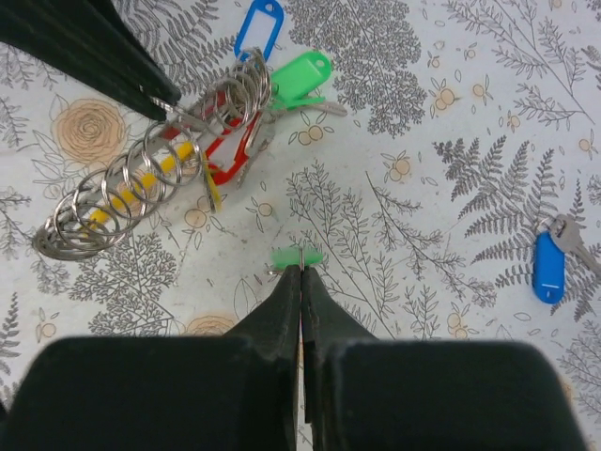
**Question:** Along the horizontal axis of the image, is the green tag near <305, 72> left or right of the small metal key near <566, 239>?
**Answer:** left

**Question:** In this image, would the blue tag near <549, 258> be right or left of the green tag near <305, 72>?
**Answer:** right

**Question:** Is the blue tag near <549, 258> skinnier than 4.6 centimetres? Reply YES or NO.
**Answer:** YES

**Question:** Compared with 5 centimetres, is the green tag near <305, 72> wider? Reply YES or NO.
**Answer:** NO

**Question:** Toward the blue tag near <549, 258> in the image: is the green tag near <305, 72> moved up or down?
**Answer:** down

